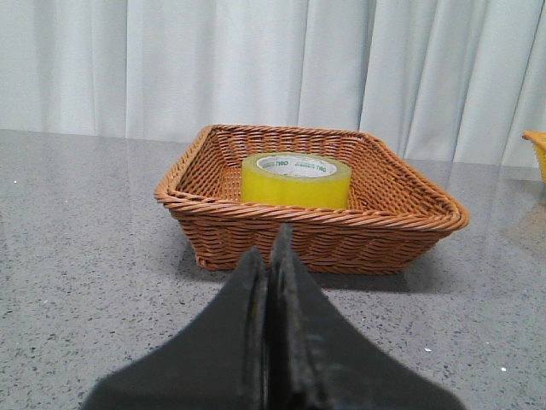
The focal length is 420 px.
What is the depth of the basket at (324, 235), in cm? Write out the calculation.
Real size: about 24.1 cm
Opposite edges: (154, 195), (460, 204)
Size in the image = sqrt((460 - 154)^2 + (204 - 195)^2) = 306 px
Distance from the camera = focal length * real size / size in the image = 420 * 24.1 / 306 = 33.1 cm
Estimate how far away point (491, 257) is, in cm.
40.5
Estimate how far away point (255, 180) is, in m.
0.390
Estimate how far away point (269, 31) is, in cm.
72.6
